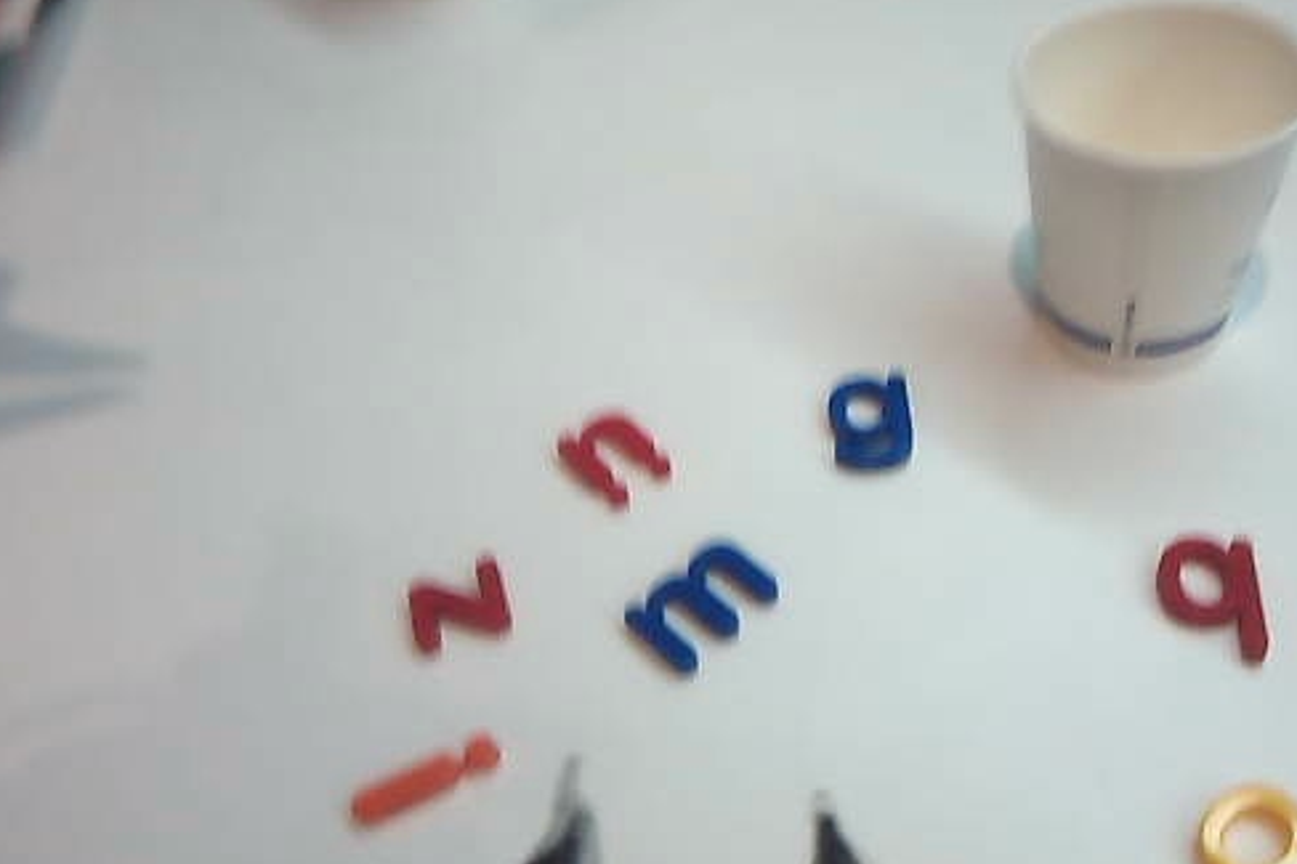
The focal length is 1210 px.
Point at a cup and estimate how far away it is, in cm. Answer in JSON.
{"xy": [1162, 110], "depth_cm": 33.7}
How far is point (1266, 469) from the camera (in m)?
0.315
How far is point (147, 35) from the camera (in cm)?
51.7
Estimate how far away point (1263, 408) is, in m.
0.330
